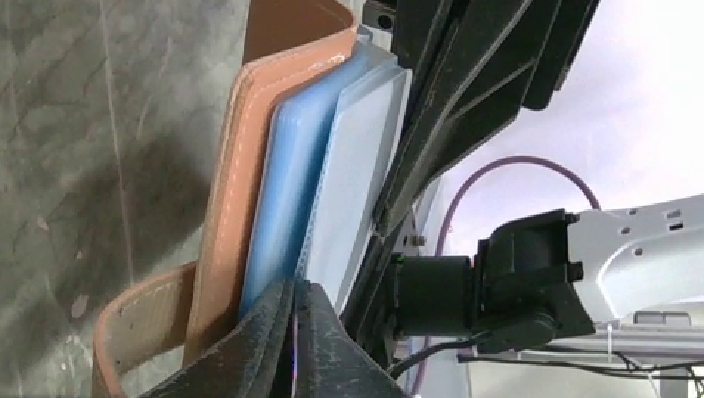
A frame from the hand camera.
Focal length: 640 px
Looking through the camera, the spot at (306, 202) is about 5.4 inches away.
Of the spot at (343, 161) and the spot at (279, 115), the one in front from the camera's view is the spot at (279, 115).
The spot at (388, 167) is at a depth of 7.4 inches.
The camera sees the spot at (385, 305) at a depth of 18.8 inches.
From the viewpoint of this photo, the spot at (202, 106) is 10.4 inches away.
